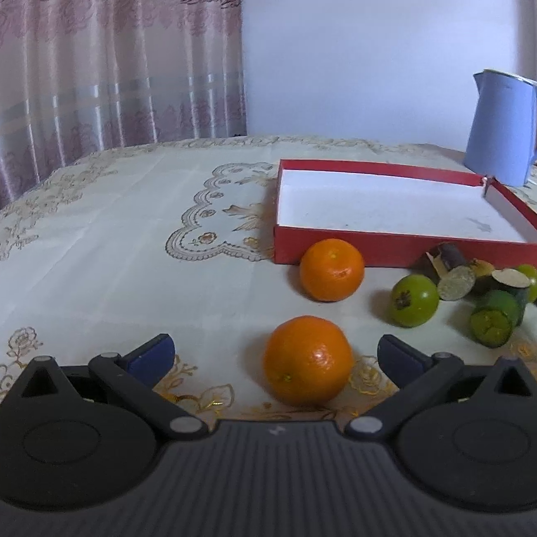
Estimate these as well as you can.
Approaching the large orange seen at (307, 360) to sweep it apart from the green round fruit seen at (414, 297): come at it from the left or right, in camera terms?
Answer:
right
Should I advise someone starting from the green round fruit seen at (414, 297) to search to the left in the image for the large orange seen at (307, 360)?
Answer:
yes
